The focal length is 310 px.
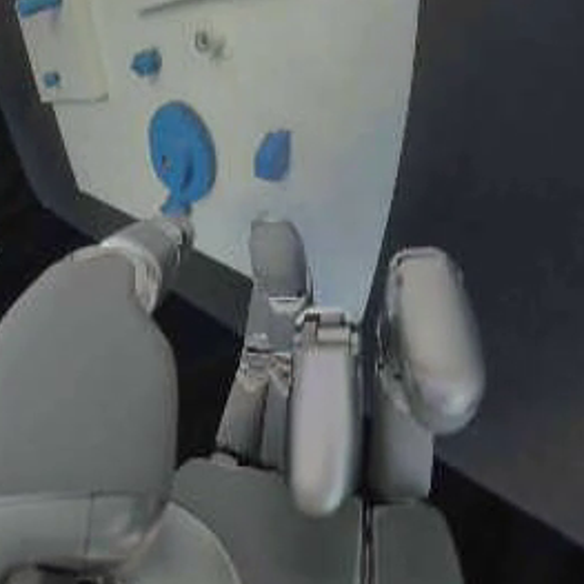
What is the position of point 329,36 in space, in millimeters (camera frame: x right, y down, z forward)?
(23, -93, 123)

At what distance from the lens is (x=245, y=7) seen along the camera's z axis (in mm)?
128

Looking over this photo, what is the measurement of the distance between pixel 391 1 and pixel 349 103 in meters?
0.044

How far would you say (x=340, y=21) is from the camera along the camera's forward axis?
0.117 meters

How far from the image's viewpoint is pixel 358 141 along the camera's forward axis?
0.146 m

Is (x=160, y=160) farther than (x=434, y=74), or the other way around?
(x=160, y=160)

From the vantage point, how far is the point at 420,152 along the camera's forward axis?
13.6 centimetres

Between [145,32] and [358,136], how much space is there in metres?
0.150

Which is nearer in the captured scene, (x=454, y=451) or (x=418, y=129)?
(x=418, y=129)

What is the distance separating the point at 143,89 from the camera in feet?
0.613

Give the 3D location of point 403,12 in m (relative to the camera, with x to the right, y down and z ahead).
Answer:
(0.053, -0.090, 0.105)

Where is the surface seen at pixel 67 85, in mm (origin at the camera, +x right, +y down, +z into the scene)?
(-205, -166, 206)

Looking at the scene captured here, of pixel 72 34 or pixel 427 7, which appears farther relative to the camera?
pixel 72 34

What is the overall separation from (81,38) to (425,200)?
26.9 centimetres

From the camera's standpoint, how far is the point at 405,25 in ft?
0.352

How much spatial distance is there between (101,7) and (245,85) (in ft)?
0.441

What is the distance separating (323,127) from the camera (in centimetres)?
15.0

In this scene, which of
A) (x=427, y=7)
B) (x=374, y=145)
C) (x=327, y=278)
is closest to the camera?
(x=427, y=7)

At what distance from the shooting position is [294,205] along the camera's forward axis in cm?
18.5

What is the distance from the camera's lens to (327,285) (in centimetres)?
20.5

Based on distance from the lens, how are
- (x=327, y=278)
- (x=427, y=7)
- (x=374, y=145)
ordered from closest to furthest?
(x=427, y=7) < (x=374, y=145) < (x=327, y=278)

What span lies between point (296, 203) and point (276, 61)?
0.068m

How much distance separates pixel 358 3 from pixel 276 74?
53mm
